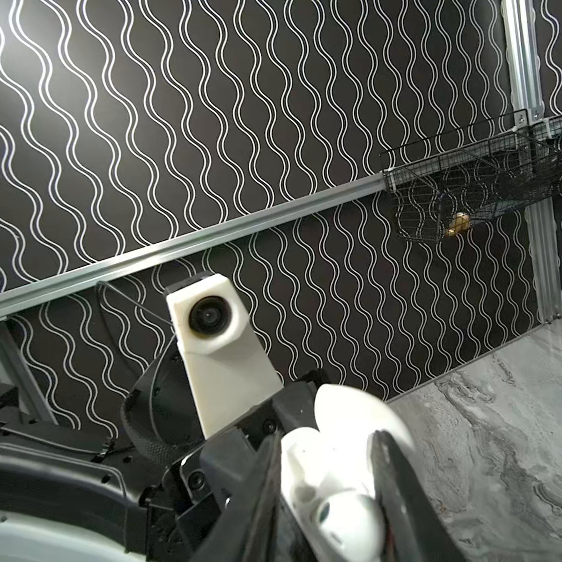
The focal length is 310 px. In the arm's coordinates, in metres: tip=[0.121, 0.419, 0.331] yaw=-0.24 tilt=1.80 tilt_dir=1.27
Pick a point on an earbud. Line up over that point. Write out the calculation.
Earbud: pixel (348, 522)
Going straight down, the gripper lands: below the picture
Error right in the picture ≈ 0.004 m
Error up in the picture ≈ -0.016 m (as if seen from straight overhead; perspective puts the point's pixel above the landing spot)
Picture right, in the arm's axes = (cos(yaw), sin(yaw)) = (cos(-0.24), sin(-0.24)) = (0.971, -0.238)
Picture up, in the arm's axes = (-sin(yaw), cos(yaw)) = (0.238, 0.971)
Move = error right × picture right + error up × picture up = 0.004 × (0.971, -0.238) + (-0.016) × (0.238, 0.971) = (0.000, -0.016) m
Target = tip + move = (0.121, 0.419) + (0.000, -0.016) = (0.121, 0.403) m
Length of the move = √(0.000² + (-0.016)²) = 0.016 m
Lined up already (within 0.02 m)? 0.016 < 0.02, so yes
